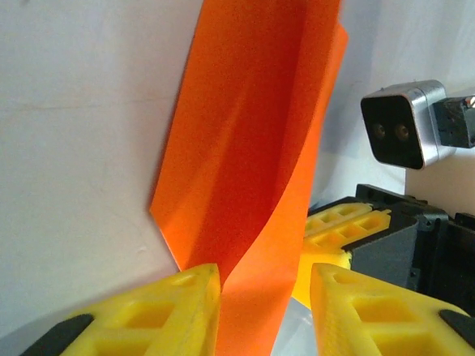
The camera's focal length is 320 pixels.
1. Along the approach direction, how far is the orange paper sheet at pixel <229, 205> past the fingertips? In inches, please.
1.2 in
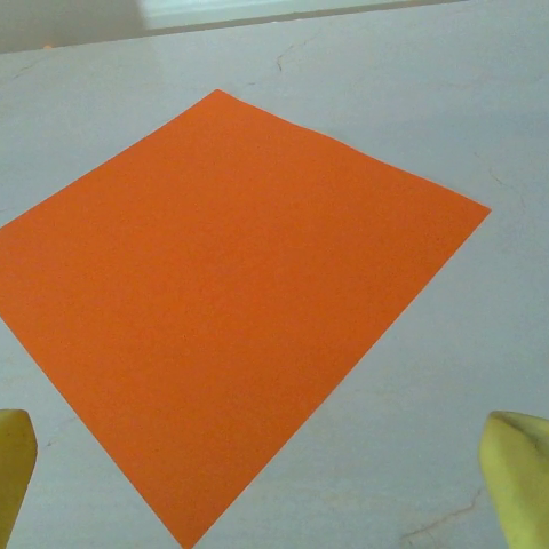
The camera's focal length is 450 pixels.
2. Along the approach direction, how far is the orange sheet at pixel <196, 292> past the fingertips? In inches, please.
4.3 in
